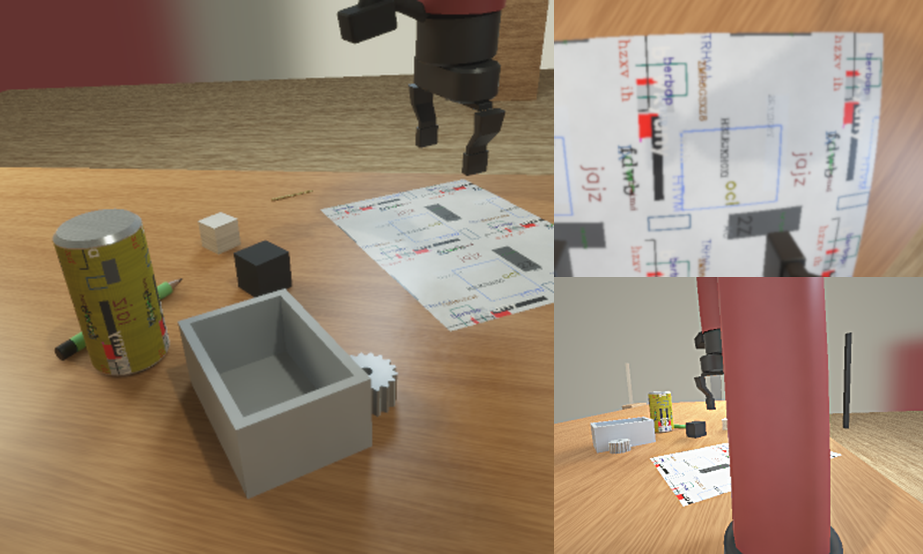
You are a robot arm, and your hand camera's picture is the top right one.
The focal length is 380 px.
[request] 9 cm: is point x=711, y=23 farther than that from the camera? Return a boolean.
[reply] True
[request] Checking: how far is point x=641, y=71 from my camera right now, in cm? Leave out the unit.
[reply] 20.8
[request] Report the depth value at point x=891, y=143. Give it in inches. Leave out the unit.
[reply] 10.6
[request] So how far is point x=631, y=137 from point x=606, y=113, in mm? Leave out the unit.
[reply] 21
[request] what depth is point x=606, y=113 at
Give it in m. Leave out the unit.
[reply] 0.210
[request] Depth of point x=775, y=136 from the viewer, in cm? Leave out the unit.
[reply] 24.2
